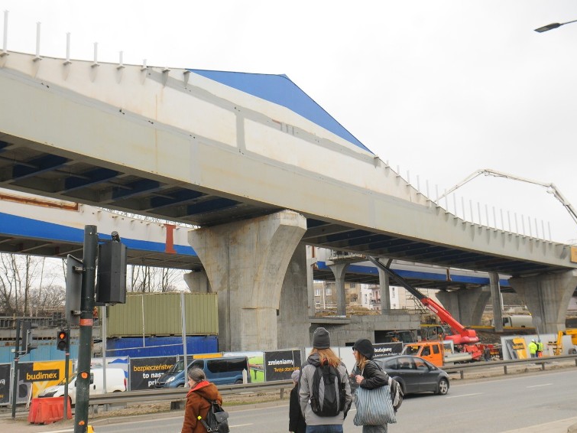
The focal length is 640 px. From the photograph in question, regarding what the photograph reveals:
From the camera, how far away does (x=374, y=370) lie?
6.57 m

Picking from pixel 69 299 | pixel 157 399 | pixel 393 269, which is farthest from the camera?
pixel 393 269

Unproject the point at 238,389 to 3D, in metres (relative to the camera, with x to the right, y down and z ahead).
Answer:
(-1.67, 5.83, 21.50)

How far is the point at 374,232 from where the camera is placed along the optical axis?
35201 millimetres

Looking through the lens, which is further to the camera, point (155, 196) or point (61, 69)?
point (155, 196)

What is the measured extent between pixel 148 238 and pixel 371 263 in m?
40.0

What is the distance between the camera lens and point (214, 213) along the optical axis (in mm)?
29544

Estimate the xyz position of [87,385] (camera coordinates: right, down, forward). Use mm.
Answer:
(-1981, 1668, 6265)

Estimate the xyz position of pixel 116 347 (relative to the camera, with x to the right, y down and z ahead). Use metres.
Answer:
(-9.17, 6.99, 33.94)

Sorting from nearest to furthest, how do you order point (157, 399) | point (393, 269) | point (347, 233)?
point (157, 399) → point (347, 233) → point (393, 269)

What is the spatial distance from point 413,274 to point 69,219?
51003 millimetres

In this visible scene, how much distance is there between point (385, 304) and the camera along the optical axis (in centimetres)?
7388

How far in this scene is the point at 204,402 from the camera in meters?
6.46

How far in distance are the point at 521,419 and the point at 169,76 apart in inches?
648

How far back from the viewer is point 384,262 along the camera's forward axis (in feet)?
240

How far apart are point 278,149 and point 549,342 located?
84.4 feet

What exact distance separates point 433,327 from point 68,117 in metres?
36.2

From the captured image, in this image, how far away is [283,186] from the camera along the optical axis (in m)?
27.8

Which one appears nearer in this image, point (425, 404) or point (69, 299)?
point (69, 299)

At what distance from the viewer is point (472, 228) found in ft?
139

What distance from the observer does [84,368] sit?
6.26m

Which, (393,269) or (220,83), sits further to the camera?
(393,269)

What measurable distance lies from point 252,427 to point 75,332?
39436 millimetres
